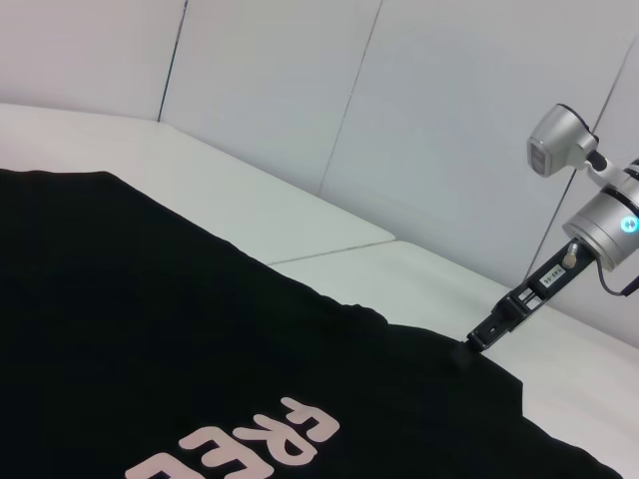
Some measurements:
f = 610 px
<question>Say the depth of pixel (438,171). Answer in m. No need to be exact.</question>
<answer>about 0.96 m</answer>
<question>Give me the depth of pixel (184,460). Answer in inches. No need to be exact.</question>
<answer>about 13 in</answer>
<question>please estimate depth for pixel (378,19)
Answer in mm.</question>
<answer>about 986 mm</answer>
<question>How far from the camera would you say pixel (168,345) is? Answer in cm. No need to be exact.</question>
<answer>about 45 cm</answer>
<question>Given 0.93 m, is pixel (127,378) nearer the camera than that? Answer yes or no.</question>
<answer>yes</answer>
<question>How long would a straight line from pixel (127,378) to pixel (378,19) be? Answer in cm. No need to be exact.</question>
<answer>about 77 cm</answer>
